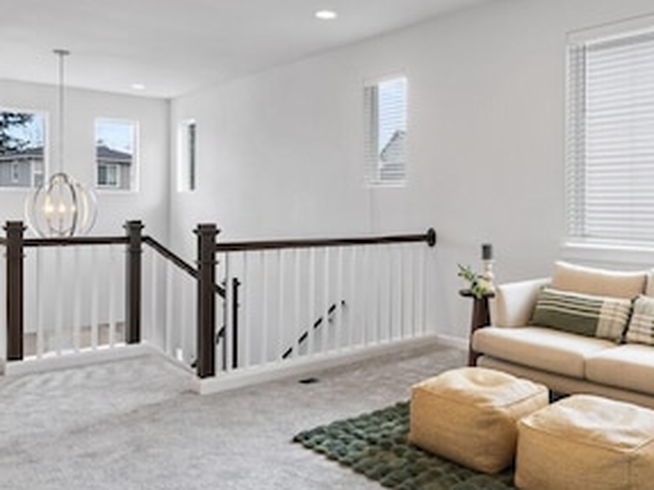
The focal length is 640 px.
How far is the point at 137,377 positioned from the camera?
437cm

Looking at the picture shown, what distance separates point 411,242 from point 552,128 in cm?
148

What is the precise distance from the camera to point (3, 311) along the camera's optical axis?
16.6ft

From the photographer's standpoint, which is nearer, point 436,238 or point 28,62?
point 436,238

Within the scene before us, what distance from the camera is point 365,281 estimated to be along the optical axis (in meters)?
5.27

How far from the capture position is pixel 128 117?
30.4ft

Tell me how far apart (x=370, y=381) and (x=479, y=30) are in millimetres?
2779

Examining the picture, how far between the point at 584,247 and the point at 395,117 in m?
2.31

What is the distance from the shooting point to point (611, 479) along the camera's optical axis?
218cm

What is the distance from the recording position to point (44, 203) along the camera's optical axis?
6.38 m

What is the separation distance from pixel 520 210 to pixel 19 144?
6.71m

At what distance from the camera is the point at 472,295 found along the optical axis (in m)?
4.10

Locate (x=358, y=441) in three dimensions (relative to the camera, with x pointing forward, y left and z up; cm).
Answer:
(313, -17, -94)

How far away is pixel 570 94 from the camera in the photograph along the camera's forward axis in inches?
166

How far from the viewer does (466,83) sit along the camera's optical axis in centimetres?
495

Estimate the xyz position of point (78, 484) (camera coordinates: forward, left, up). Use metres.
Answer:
(2.80, 0.99, -0.97)

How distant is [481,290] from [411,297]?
1263 mm

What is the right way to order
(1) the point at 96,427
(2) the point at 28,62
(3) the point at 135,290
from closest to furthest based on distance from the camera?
(1) the point at 96,427 < (3) the point at 135,290 < (2) the point at 28,62

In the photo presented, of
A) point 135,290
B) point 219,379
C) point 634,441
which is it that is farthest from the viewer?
point 135,290

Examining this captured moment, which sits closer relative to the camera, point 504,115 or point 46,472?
point 46,472

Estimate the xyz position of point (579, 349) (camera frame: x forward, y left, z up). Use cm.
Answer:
(321, -132, -54)

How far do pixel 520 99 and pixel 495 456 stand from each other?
9.14ft

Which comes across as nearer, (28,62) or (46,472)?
(46,472)
